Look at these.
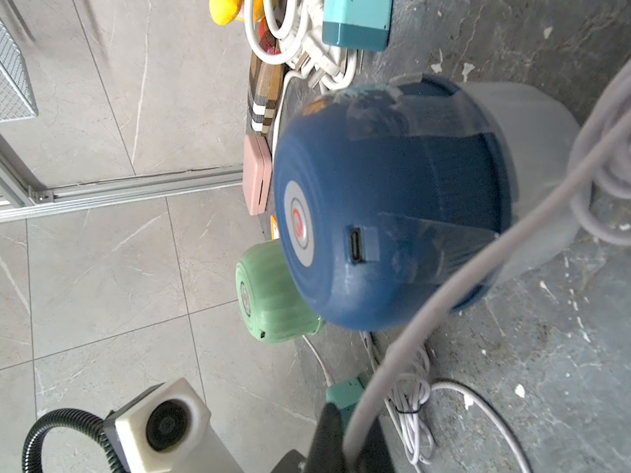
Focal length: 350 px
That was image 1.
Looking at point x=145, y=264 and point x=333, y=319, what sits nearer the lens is point x=333, y=319.
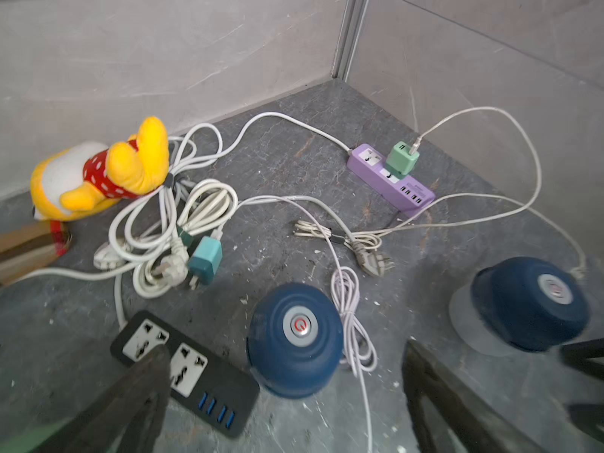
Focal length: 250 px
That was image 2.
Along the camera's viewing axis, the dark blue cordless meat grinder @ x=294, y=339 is 20.6 cm out.
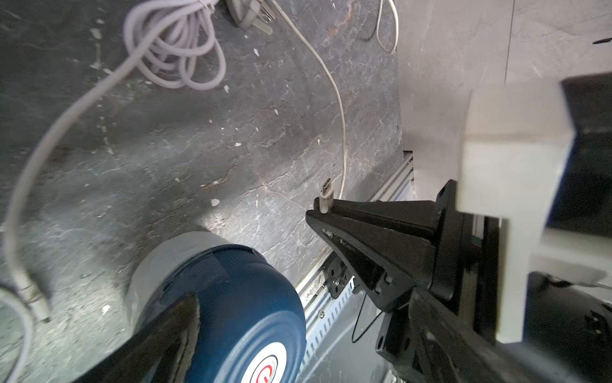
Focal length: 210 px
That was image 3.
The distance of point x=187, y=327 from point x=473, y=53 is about 59.3 cm.
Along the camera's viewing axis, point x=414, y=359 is 10.1 cm out.
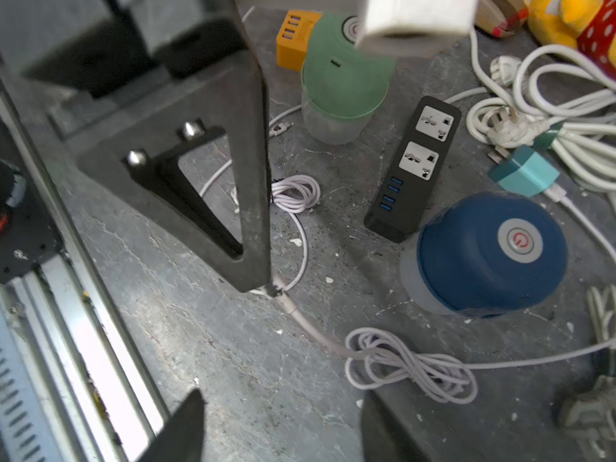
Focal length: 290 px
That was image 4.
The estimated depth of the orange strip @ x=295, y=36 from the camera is 34.9 cm.
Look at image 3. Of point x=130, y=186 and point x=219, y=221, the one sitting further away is point x=219, y=221.
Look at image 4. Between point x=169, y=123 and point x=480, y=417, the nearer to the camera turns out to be point x=169, y=123.
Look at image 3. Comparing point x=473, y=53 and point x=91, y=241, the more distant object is point x=473, y=53.
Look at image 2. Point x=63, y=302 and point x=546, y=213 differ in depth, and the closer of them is point x=63, y=302.
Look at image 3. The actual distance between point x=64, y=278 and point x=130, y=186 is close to 6.1 cm.
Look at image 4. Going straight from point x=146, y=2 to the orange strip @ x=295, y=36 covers 33.6 cm.
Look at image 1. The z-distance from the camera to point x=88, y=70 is 55.6 cm.
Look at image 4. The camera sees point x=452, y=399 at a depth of 27.7 cm.
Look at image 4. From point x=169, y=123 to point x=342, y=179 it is 27.1 cm.
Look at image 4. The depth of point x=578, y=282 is 32.1 cm.
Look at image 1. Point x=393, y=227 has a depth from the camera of 9.7 cm.
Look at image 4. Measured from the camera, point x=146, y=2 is 6.0 cm away.
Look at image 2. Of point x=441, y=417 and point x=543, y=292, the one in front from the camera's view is point x=441, y=417.
